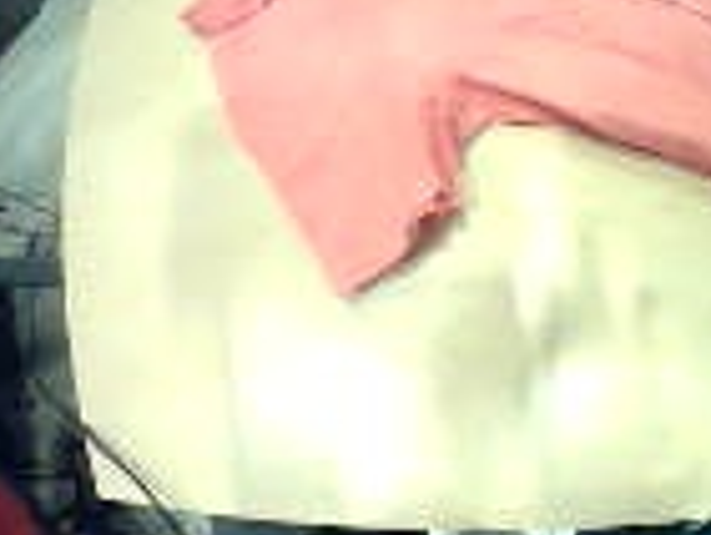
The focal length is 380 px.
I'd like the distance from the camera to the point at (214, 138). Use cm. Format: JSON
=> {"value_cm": 33.0}
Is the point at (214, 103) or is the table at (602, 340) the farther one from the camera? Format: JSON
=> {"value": "point at (214, 103)"}
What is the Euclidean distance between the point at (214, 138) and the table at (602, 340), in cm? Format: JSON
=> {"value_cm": 34.6}
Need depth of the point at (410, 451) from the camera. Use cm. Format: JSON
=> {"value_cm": 25.3}
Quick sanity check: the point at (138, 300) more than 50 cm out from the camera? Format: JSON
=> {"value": false}
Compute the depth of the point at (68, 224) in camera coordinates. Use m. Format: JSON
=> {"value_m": 0.370}
